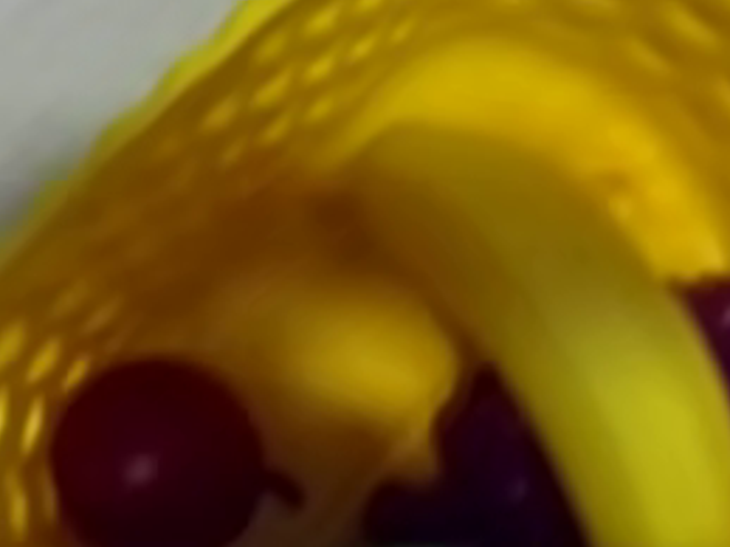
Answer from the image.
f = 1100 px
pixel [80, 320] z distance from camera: 0.20 meters
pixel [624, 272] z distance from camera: 0.21 meters
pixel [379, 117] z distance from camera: 0.27 meters
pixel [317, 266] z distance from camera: 0.26 meters
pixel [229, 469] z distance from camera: 0.21 meters
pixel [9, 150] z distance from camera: 0.26 meters
